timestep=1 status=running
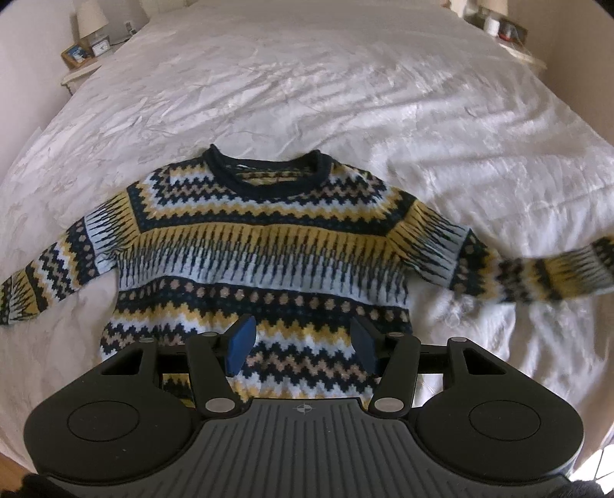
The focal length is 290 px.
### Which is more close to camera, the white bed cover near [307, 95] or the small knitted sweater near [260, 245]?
small knitted sweater

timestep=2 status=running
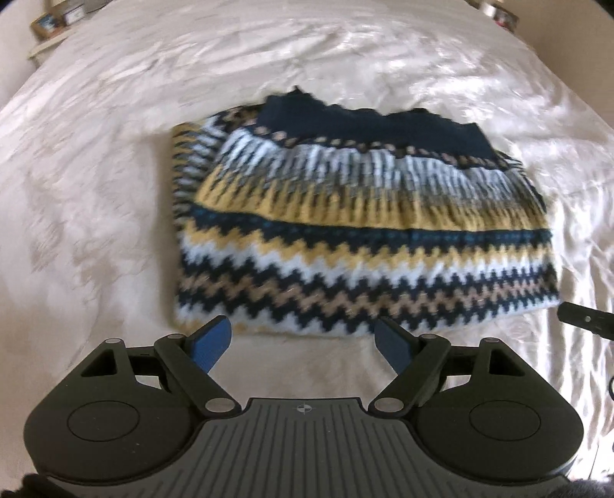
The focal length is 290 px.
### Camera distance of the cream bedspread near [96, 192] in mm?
229

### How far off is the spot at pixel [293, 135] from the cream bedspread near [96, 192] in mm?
211

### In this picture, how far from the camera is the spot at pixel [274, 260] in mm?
208

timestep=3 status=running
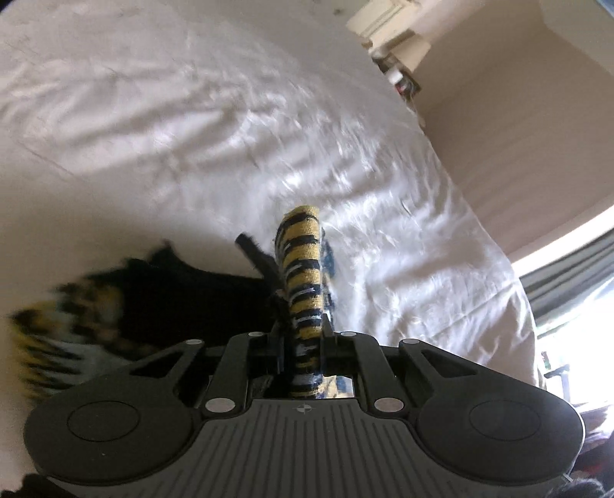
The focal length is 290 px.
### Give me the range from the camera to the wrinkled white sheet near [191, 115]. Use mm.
322

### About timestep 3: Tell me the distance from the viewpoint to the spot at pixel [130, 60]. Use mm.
284

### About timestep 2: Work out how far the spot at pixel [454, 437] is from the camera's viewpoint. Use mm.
45

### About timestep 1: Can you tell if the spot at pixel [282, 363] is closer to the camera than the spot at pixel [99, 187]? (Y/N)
Y

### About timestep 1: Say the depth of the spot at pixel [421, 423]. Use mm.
52

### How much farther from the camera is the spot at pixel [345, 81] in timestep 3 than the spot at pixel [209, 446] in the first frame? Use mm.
718

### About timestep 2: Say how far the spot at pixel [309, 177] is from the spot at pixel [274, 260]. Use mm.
85

